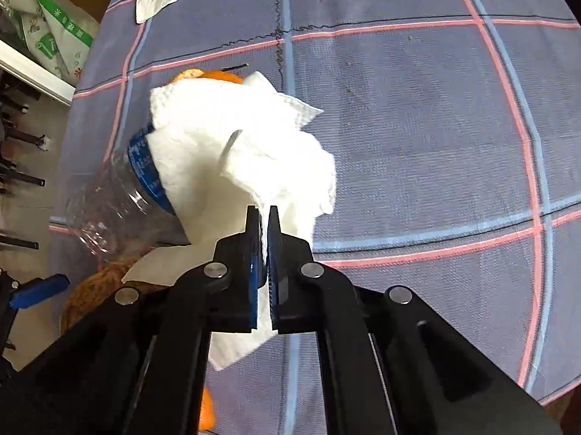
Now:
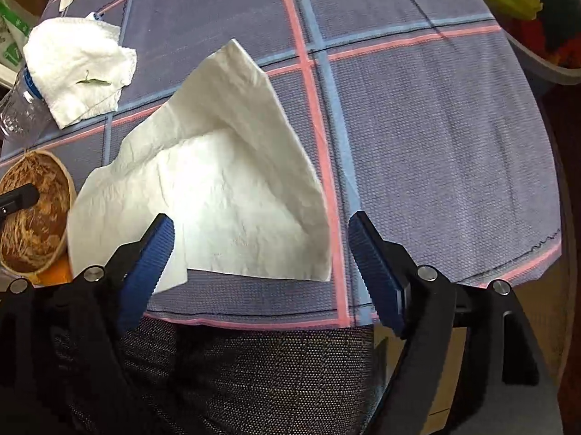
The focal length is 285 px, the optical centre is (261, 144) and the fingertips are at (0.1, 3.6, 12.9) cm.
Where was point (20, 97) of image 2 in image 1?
[114, 189]
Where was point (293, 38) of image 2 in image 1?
[530, 194]
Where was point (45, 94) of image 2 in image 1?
[179, 207]
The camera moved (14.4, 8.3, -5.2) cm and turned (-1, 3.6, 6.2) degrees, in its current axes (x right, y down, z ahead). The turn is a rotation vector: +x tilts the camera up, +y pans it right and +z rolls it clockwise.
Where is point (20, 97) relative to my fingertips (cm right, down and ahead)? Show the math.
Match in image 1: (114, 189)
Lens distortion: too large to triangulate
Estimated depth ≈ 19.5 cm
Right of the camera ≈ -23.0 cm
Down from the camera ≈ -4.5 cm
From the fingertips = (right, down, depth) − fingertips = (-23.0, -4.5, 19.5) − (0.1, 3.6, 12.9) = (-23.1, -8.1, 6.6) cm
Is that point where the fingertips would close? no
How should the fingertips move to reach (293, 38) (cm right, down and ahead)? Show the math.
Match in image 1: (530, 194)
Lens distortion: too large to triangulate
Estimated depth ≈ 17.9 cm
Right of the camera ≈ 2.1 cm
Down from the camera ≈ -7.1 cm
From the fingertips = (right, down, depth) − fingertips = (2.1, -7.1, 17.9) − (0.1, 3.6, 12.9) = (2.0, -10.7, 5.0) cm
Is that point where the fingertips would close? no
